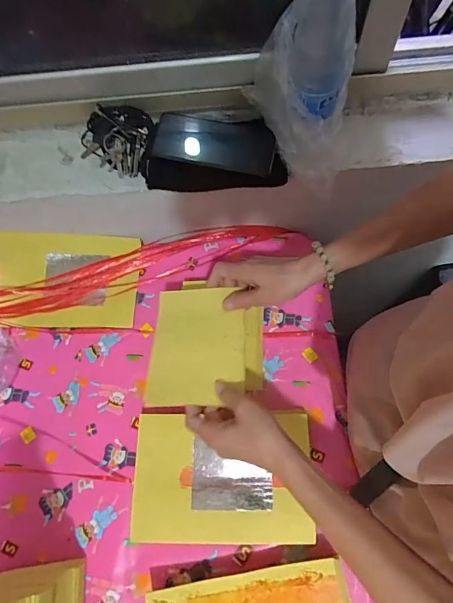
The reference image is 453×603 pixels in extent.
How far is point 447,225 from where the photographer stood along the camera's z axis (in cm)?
40.7

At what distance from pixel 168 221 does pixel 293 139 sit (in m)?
0.241

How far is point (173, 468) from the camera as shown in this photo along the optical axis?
52.2cm

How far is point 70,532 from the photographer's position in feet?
1.694

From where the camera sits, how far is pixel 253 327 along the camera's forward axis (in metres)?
0.546

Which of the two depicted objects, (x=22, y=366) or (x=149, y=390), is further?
(x=22, y=366)

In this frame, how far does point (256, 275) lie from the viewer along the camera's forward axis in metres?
0.464

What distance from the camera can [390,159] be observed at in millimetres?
546

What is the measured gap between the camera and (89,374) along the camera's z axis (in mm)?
596

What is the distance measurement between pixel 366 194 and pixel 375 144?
0.079 m

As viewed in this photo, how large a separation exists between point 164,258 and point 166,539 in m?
0.407

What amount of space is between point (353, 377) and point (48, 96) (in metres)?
0.558

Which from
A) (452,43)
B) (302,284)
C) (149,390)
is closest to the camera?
(302,284)

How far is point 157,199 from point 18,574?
52.7 cm

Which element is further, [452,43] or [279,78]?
[452,43]

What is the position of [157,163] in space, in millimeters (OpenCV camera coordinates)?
(-95, -192, 534)

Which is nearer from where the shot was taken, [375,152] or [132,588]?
[132,588]

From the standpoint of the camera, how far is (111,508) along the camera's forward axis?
20.69 inches

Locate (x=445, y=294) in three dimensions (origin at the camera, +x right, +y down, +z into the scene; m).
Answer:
(0.166, -0.005, 0.291)

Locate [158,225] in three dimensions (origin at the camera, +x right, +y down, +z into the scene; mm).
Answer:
(-115, -128, 652)

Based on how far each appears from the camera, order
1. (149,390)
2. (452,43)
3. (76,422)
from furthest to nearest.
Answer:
(452,43), (76,422), (149,390)

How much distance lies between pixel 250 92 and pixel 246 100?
1.5 centimetres

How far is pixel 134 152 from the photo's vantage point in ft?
1.851
